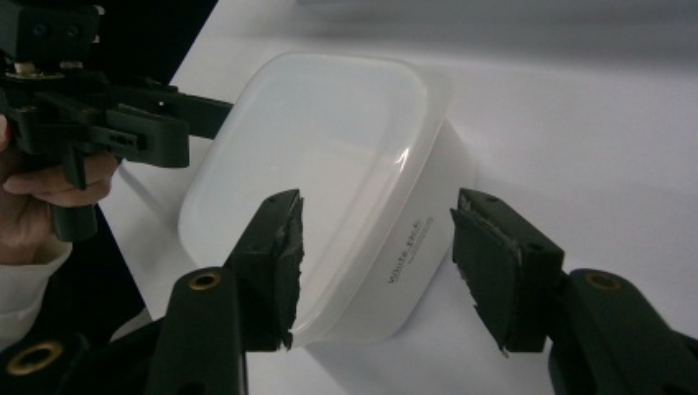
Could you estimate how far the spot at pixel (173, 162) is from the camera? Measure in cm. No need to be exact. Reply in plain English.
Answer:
Close to 17 cm.
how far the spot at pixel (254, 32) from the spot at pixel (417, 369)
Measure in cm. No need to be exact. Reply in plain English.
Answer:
They're about 35 cm apart.
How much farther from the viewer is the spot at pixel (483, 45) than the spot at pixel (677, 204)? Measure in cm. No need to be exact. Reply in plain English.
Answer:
Estimated 7 cm.
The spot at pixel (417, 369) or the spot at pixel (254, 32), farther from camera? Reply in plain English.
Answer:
The spot at pixel (254, 32) is more distant.
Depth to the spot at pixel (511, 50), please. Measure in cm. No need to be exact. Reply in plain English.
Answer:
The camera is 18 cm from the spot at pixel (511, 50).
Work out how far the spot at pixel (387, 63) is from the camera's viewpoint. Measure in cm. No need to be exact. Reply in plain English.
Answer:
13 cm, roughly.
